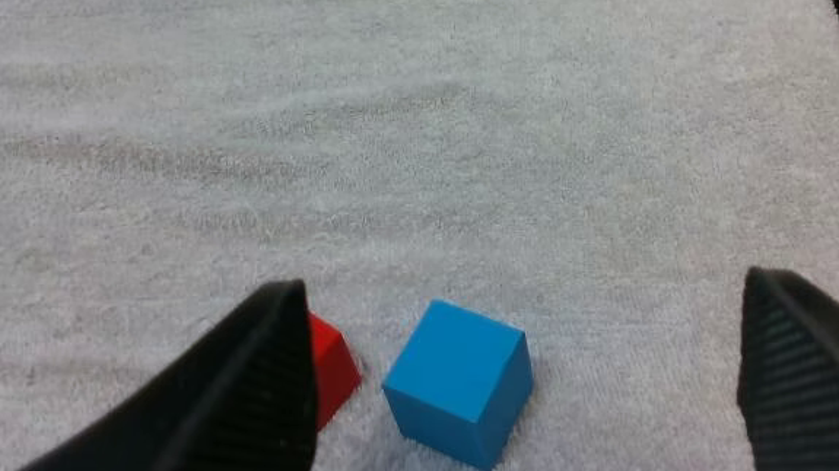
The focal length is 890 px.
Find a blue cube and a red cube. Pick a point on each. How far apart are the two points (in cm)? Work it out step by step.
Blue cube: pixel (454, 384), depth: about 30.9 cm
Red cube: pixel (336, 365), depth: about 33.3 cm
Offset in the image plane: about 4.5 cm
Depth offset = 33.3 - 30.9 = 2.4 cm
Total distance = sqrt(offset in the image plane^2 + depth offset^2) = sqrt(4.5^2 + 2.4^2) = 5.1 cm
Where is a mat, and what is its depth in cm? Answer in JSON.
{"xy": [438, 75], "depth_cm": 47.1}
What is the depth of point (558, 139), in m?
0.43
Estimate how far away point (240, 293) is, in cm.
38.9
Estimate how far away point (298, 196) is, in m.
0.42
